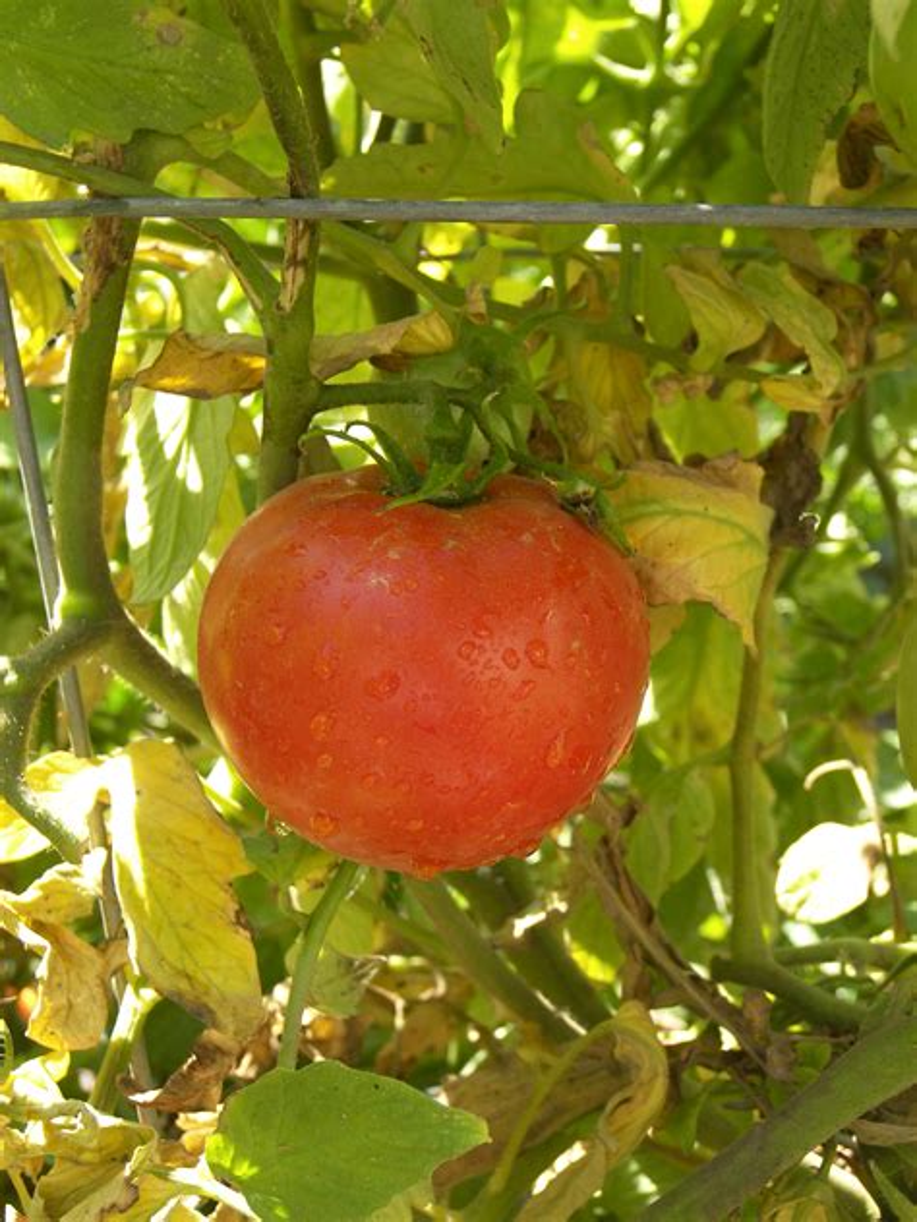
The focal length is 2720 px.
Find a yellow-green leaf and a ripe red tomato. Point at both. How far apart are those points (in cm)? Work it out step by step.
Yellow-green leaf: pixel (182, 886), depth ≈ 50.5 cm
Ripe red tomato: pixel (420, 669), depth ≈ 47.5 cm
Difference across the image ≈ 6.0 cm
Depth difference = 50.5 - 47.5 = 3.0 cm
Total distance = √(difference across the image² + depth difference²) = √(6.0² + 3.0²) = 6.7 cm
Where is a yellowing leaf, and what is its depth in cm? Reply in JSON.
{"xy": [250, 354], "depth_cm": 50.7}
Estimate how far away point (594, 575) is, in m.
0.49
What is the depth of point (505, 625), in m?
0.48
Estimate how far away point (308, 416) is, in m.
0.51
